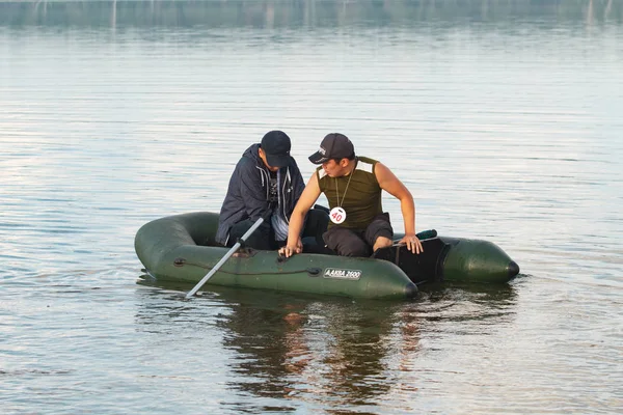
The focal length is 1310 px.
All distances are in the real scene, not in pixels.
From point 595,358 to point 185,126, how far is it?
53.1ft

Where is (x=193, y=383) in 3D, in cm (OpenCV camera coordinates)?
(-74, 111, 825)

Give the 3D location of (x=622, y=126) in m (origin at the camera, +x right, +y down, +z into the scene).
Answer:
(5.51, -1.44, 23.19)

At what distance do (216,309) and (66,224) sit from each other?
424cm

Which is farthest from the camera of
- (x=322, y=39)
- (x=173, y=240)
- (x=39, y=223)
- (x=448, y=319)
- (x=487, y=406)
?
(x=322, y=39)

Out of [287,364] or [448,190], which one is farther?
[448,190]

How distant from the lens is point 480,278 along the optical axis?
11.0 m

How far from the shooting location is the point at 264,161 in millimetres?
11055

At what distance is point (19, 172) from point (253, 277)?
8300mm

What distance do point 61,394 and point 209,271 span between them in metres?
3.12

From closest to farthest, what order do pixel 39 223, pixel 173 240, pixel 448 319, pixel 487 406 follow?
pixel 487 406
pixel 448 319
pixel 173 240
pixel 39 223

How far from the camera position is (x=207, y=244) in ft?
39.7

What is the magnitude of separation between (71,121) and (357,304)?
52.1 ft

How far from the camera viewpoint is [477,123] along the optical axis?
936 inches

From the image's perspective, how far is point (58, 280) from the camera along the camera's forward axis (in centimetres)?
1131

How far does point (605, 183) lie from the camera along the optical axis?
1662 cm

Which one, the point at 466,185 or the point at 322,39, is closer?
the point at 466,185

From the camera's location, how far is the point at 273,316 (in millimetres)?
10055

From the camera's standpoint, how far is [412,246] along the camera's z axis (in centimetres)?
1046

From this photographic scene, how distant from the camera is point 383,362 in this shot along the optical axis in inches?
341

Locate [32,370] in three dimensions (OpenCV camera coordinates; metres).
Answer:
(-1.81, 1.06, 8.49)

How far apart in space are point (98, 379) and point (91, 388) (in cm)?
19

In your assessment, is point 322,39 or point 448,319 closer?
point 448,319
